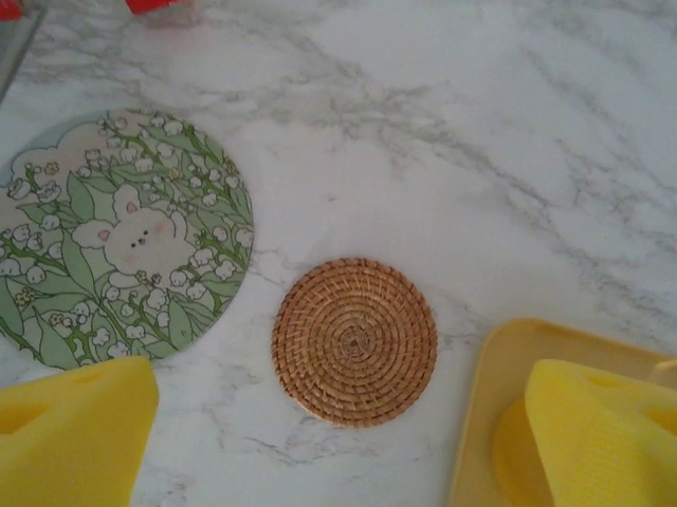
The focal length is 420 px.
Q1. How far off is the point at (520, 76) from whoever took this picture?
A1. 0.324 meters.

Q2. The point at (263, 91) from the point at (520, 76), distance?
A2. 0.201 meters.

Q3. Which sits closer to the camera, the point at (555, 97) or the point at (354, 321), in this frame?
A3. The point at (354, 321).

Q4. Which is more close to camera, the point at (263, 91) or the point at (290, 349)?
A4. The point at (290, 349).

Q5. Can you tell how far the point at (50, 368) is from the camera?
A5. 0.254 meters.

Q6. does the point at (369, 47) sit further than 0.76 meters away from the lens
Return a boolean.
A6. False

Q7. What distance is there between the point at (290, 349) and the point at (555, 97)?
A7. 0.279 meters.

